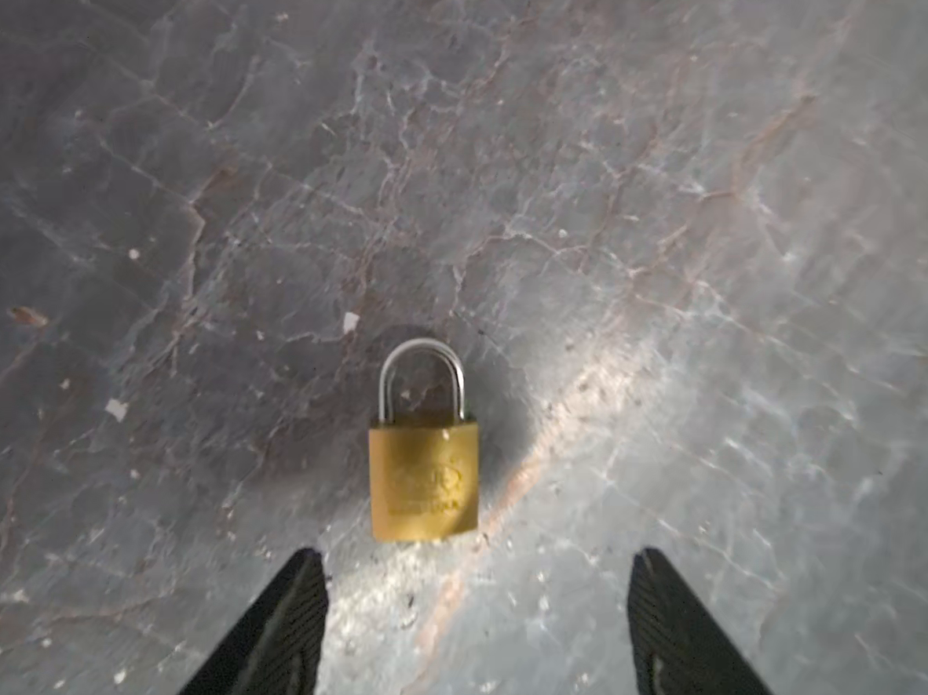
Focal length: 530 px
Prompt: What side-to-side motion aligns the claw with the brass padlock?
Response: Left by 0.010 m

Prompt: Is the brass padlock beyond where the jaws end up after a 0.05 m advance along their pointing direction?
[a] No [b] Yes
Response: a

